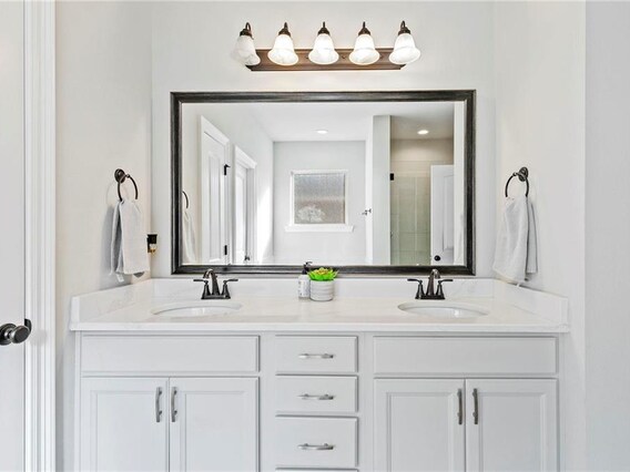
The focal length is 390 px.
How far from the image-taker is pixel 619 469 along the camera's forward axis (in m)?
1.25

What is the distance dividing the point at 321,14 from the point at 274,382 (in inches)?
70.3

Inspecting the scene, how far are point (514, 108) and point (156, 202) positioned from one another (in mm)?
1802

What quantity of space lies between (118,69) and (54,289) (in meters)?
0.99

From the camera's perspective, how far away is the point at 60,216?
1376 millimetres

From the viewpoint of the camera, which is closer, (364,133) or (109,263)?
(109,263)

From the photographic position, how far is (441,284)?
1911 millimetres

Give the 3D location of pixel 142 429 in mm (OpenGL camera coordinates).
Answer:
(-634, -713, -1446)

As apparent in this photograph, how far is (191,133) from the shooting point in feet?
6.72

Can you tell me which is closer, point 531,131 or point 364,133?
point 531,131

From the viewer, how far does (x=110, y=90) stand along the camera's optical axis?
165 centimetres

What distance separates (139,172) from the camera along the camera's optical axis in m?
1.90

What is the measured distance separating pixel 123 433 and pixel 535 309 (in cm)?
165

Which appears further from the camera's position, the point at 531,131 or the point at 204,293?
the point at 204,293

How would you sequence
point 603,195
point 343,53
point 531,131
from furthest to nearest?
point 343,53 > point 531,131 > point 603,195

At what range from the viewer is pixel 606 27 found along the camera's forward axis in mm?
1242

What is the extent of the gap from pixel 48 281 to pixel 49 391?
364mm

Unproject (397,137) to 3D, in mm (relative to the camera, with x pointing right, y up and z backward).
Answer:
(428, 506, -1975)

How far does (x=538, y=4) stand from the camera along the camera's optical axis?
4.95ft

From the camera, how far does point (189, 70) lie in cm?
202

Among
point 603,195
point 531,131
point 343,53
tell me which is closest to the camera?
point 603,195

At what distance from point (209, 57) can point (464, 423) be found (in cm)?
204

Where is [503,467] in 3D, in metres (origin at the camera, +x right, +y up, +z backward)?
(0.68, -0.83, -1.37)
